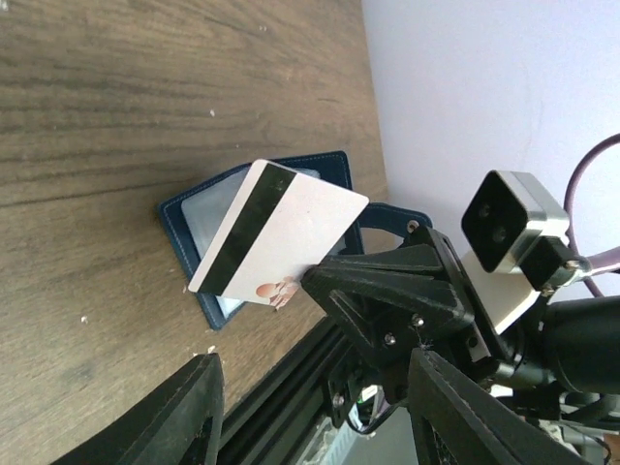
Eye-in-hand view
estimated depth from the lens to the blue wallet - 10 in
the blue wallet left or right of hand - Right
